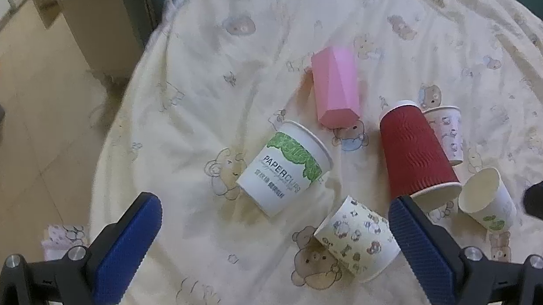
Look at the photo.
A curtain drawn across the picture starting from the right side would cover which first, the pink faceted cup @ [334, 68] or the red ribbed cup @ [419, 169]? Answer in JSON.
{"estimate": "the red ribbed cup"}
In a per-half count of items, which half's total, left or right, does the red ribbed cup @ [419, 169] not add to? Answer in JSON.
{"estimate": "left"}
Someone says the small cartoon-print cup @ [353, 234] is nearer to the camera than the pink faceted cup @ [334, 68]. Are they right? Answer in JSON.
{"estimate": "yes"}
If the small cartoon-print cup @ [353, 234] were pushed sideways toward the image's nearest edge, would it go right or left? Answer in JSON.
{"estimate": "right"}
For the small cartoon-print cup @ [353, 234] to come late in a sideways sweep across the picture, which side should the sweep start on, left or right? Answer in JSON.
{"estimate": "left"}
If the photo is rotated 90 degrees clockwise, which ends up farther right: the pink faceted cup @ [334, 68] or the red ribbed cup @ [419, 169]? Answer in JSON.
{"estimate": "the pink faceted cup"}
